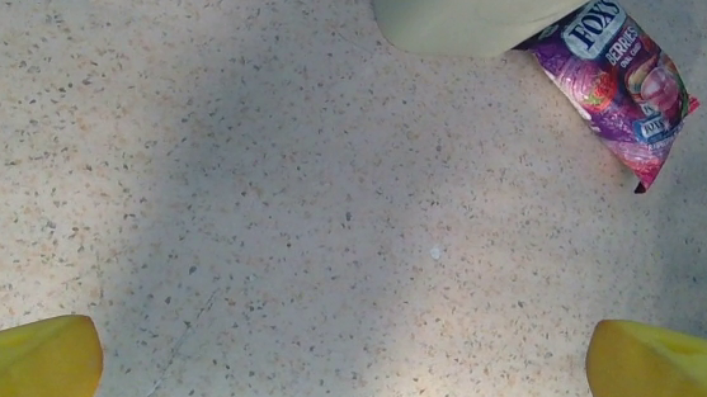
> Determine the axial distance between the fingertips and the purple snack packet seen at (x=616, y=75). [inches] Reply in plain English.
Along the gripper's pointing direction, the purple snack packet seen at (x=616, y=75) lies ahead of the fingertips by 12.1 in.
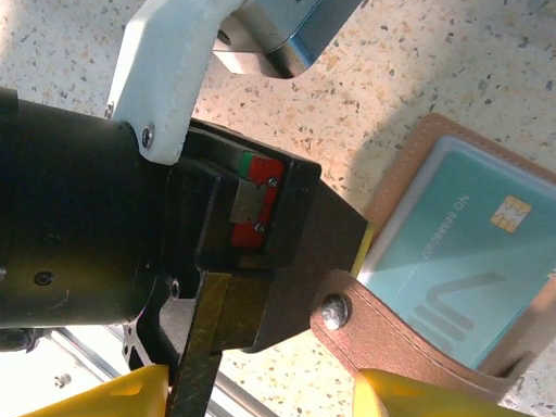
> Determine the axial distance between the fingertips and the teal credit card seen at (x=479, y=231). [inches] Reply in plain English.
Along the gripper's pointing direction, the teal credit card seen at (x=479, y=231) lies ahead of the fingertips by 2.7 in.
